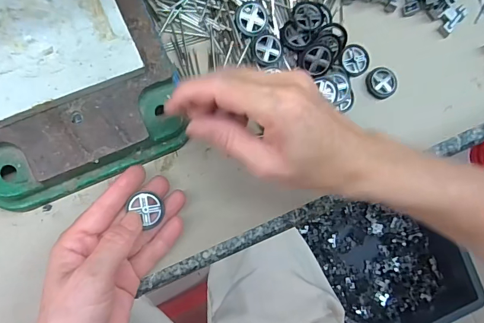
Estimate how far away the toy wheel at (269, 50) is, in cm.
31.4
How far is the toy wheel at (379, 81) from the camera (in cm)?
33.5
